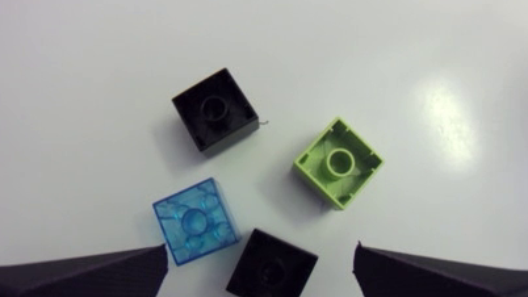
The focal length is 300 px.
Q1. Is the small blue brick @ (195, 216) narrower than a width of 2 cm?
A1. Nope

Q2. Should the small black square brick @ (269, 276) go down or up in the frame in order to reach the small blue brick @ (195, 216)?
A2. up

